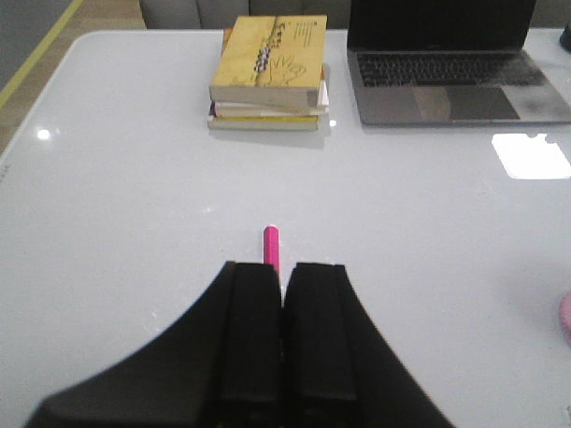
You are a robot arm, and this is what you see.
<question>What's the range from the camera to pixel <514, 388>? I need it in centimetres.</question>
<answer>roughly 39.9 centimetres</answer>
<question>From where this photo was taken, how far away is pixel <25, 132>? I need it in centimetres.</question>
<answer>roughly 62.8 centimetres</answer>
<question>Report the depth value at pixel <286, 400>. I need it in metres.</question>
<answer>roughly 0.079 metres</answer>
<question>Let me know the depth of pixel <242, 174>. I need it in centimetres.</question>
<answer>roughly 57.4 centimetres</answer>
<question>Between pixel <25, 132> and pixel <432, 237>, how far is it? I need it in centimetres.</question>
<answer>roughly 54.9 centimetres</answer>
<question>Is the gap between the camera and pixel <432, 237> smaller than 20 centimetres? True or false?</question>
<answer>false</answer>
